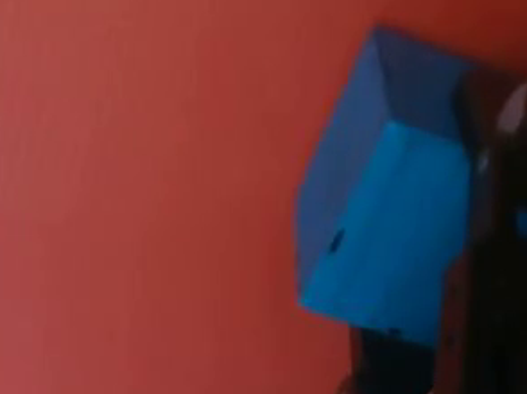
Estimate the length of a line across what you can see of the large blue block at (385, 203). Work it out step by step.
Real size ~ 6.7 cm
Edge pixels: (351, 324), (430, 47)
Size in pixels = sqrt((430 - 351)**2 + (324 - 47)**2) = 288 px
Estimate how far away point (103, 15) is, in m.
0.255
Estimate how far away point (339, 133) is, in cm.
25.4
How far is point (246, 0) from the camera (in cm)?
25.3
